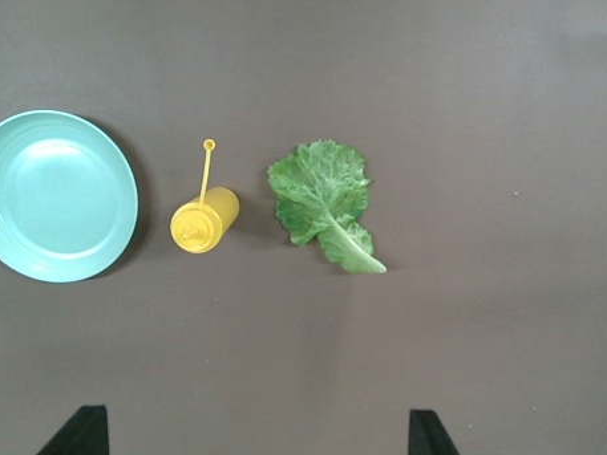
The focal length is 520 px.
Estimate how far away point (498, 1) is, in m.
0.566
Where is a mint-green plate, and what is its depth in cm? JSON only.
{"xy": [49, 182], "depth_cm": 60.3}
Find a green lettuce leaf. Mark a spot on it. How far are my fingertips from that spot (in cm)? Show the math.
Where the fingertips would meet: at (262, 421), depth ≈ 16.4 cm
Green lettuce leaf: at (318, 182), depth ≈ 58.9 cm
Ahead = object depth − fingertip depth = 58.9 − 16.4 = 42.5 cm
Right of the fingertips ≈ 3.5 cm
Down from the fingertips ≈ -11.9 cm
Total distance = √(ahead² + right² + down²) = √(42.5² + 3.5² + (-11.9)²) = 44.3 cm
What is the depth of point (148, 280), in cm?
63.1
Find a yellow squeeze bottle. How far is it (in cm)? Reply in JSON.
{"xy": [203, 219], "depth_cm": 46.2}
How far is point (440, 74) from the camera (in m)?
0.582
